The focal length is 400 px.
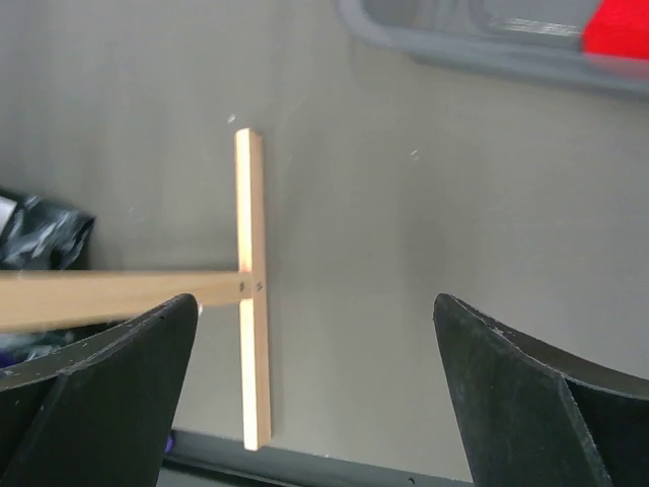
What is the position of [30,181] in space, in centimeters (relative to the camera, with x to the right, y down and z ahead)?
(-37.1, -8.3, 49.7)

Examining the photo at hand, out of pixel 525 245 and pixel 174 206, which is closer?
pixel 525 245

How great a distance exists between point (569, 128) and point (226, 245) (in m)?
0.287

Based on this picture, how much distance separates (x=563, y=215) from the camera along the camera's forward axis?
0.262m

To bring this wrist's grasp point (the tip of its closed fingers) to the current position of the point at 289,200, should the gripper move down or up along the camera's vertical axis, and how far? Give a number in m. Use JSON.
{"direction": "up", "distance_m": 0.060}

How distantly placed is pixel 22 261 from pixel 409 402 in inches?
15.44

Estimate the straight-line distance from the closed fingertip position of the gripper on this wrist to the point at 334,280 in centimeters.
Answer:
17.8

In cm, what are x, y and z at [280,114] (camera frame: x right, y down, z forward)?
(-3.9, -11.8, 35.2)

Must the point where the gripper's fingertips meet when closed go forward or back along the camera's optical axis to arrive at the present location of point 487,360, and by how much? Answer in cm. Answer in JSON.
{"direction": "back", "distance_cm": 4.6}

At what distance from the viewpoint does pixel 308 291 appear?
33.5 cm

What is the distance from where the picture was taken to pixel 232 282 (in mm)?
338

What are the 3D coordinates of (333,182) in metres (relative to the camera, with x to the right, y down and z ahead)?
(0.007, -0.053, 0.329)

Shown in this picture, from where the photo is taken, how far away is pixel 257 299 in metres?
0.348

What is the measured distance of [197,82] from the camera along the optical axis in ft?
1.288

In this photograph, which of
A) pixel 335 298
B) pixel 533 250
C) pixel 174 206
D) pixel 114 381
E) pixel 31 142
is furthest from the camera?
pixel 31 142

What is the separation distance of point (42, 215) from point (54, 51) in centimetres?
21.1

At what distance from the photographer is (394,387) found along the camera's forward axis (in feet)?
0.996

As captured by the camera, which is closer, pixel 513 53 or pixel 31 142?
pixel 513 53

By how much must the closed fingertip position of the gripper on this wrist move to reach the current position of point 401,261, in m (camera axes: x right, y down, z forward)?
(0.062, -0.009, 0.155)

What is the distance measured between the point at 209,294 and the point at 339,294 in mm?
103

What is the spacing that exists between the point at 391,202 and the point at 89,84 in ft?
1.278

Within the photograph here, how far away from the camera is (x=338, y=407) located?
0.321 m

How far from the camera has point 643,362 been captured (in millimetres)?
242

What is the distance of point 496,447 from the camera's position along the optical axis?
9.7 centimetres

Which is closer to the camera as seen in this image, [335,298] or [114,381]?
[114,381]

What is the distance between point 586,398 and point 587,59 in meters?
0.274

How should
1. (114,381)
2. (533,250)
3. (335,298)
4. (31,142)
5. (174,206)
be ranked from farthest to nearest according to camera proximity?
1. (31,142)
2. (174,206)
3. (335,298)
4. (533,250)
5. (114,381)
